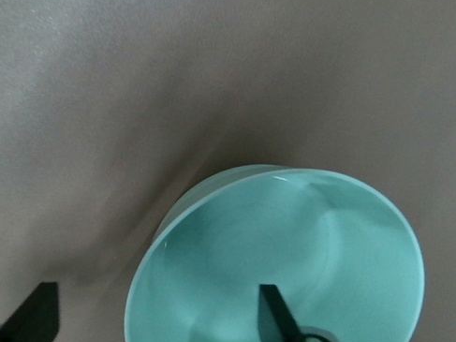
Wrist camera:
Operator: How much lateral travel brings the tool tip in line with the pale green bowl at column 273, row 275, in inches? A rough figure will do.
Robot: right by 2
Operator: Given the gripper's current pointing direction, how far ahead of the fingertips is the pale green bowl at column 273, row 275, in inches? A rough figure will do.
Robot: 1
